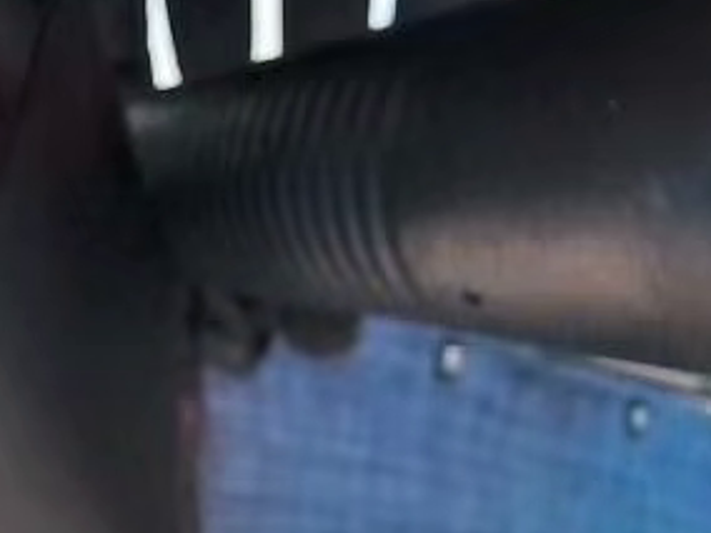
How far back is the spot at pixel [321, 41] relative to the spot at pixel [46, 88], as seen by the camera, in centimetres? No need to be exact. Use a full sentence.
Taking the spot at pixel [46, 88] as the reference, the spot at pixel [321, 41] is farther away by 3 cm.
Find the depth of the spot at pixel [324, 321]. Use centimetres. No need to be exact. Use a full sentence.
The distance from the camera to the spot at pixel [324, 321] comes out to 11 cm.
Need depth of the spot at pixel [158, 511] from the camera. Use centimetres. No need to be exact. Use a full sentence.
From the viewpoint of this photo, the spot at pixel [158, 511] is 9 cm away.
